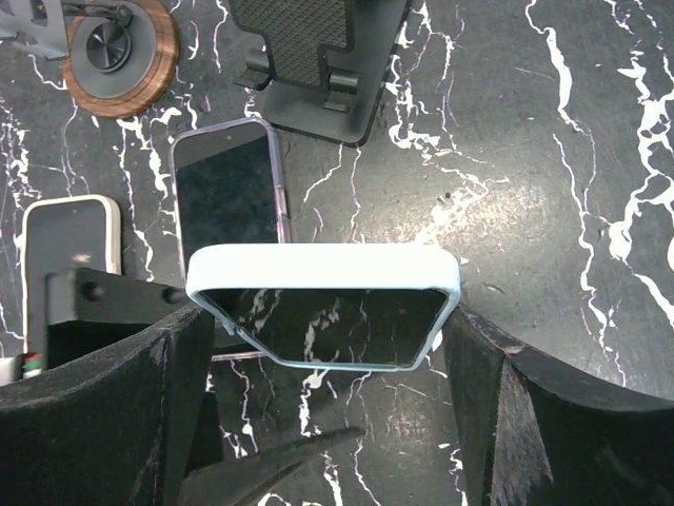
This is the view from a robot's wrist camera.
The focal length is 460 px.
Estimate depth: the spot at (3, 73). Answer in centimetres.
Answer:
Depth: 36.5 centimetres.
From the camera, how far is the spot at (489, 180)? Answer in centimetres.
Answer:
It's about 26.7 centimetres away.
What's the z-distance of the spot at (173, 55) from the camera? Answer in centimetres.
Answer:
Its depth is about 32.1 centimetres.
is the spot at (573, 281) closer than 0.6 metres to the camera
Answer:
Yes.
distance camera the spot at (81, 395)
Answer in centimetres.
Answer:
7.4 centimetres from the camera.
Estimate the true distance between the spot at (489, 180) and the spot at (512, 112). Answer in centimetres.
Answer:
Best guess: 4.3 centimetres.
